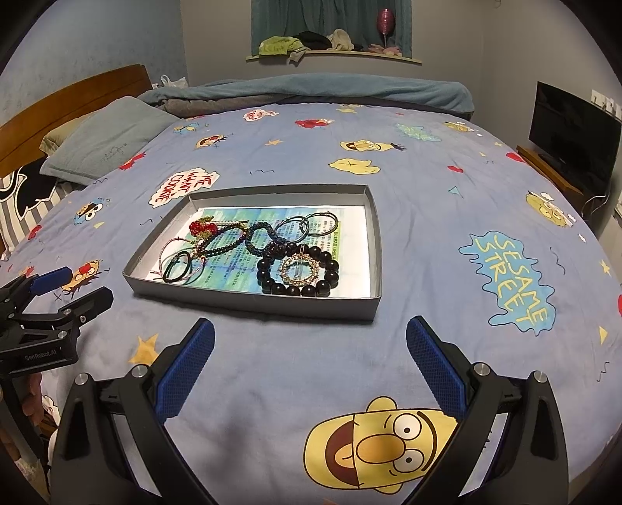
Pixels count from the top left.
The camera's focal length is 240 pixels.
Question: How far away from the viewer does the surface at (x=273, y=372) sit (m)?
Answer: It's roughly 0.176 meters from the lens.

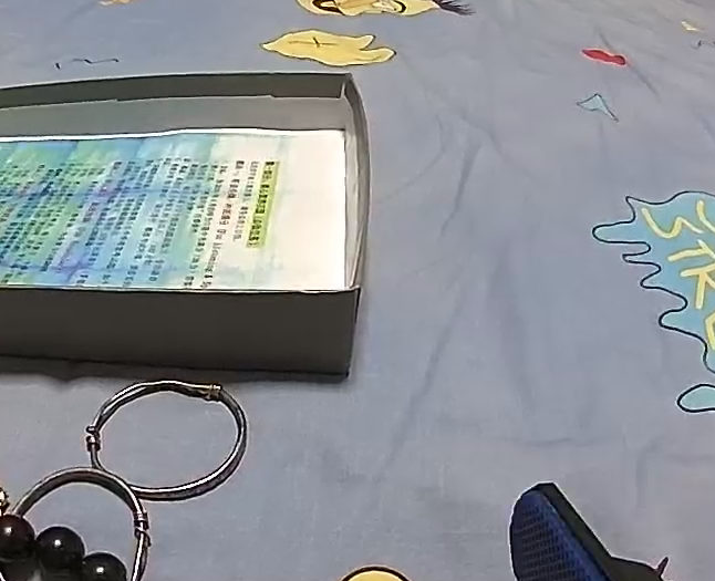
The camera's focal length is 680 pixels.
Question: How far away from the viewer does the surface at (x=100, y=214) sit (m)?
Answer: It's roughly 0.306 meters from the lens.

